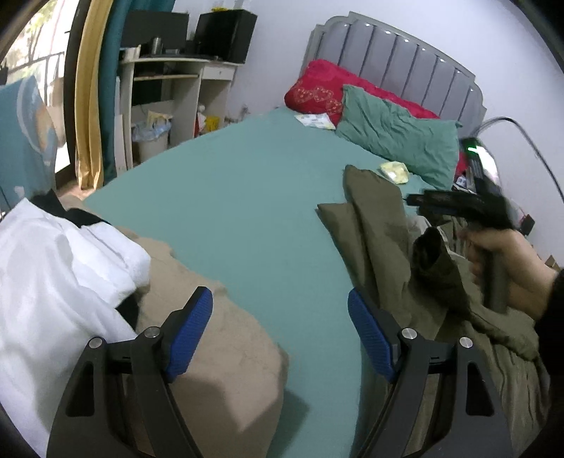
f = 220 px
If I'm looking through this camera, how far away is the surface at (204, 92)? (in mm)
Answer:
1327 mm from the camera.
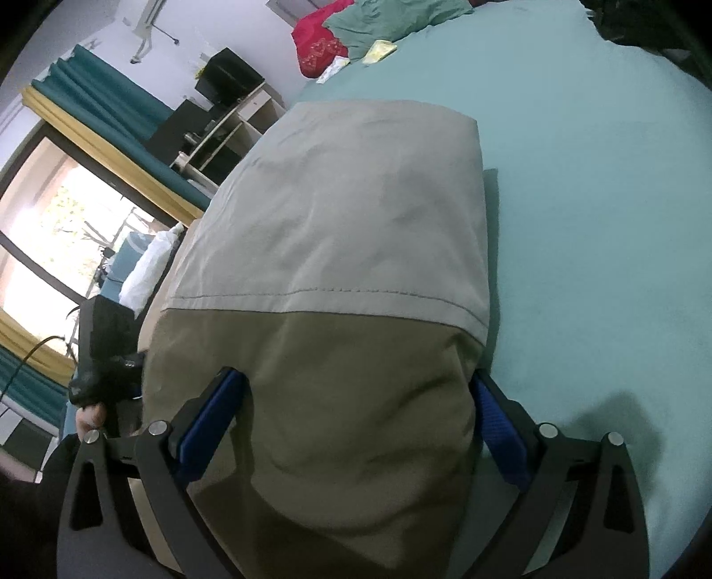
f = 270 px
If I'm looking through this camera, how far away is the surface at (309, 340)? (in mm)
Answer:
95 mm from the camera.
